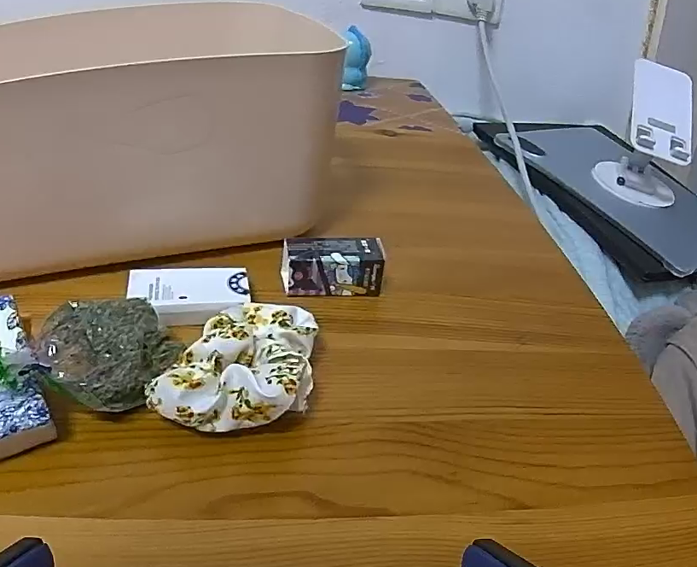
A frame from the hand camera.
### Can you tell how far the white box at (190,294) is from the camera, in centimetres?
Depth: 28.6 cm.

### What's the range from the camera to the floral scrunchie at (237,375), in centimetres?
Looks like 22.5 cm.

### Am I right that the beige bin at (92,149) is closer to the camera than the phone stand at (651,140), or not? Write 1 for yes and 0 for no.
1

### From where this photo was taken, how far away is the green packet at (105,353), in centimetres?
Close to 22.8 cm.

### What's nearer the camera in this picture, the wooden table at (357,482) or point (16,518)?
Pretty sure it's point (16,518).

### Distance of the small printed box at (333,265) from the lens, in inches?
I'd say 12.2 in.

